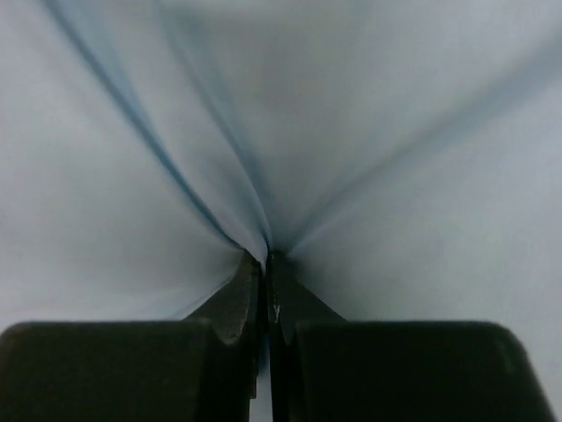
To be level with the light blue cloth near (360, 124), the gripper must still advance 22 mm.
Compared with the jaws, the light blue cloth near (360, 124) is off to the right.
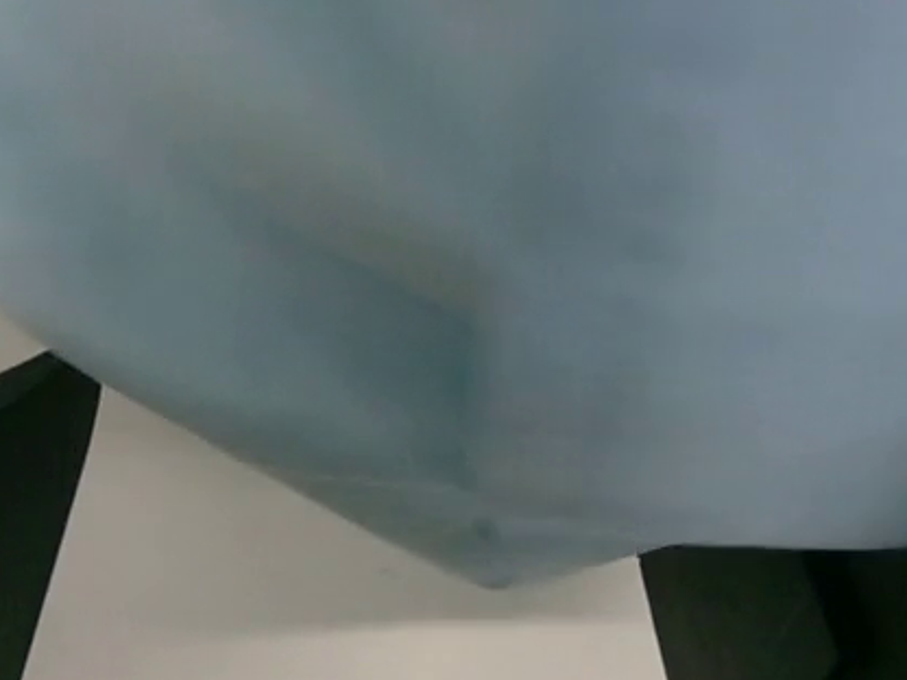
To be level with the light blue cloth near (539, 136), the gripper must still advance 30 mm.
Compared with the jaws, the light blue cloth near (539, 136) is off to the right.
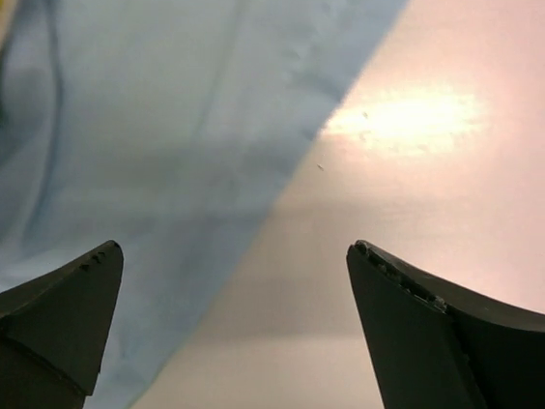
To be level with the light blue cloth near (170, 82), the gripper must still advance 124 mm.
Compared with the jaws, the light blue cloth near (170, 82) is off to the left.
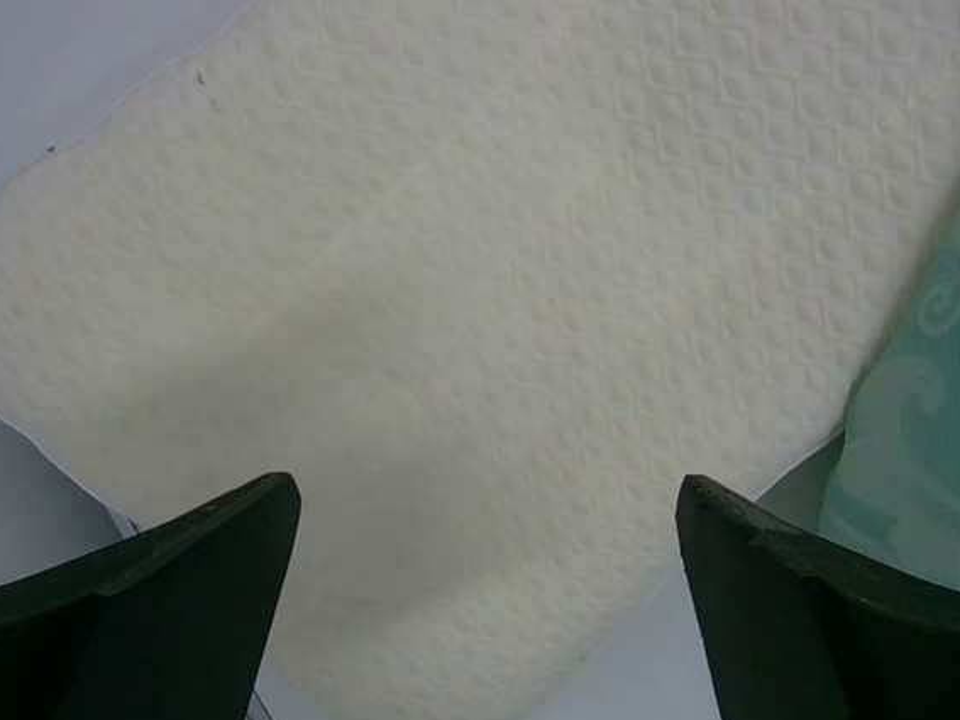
To be level with the light blue cloth near (935, 495), the gripper must still advance 62 mm.
Compared with the jaws, the light blue cloth near (935, 495) is off to the right.
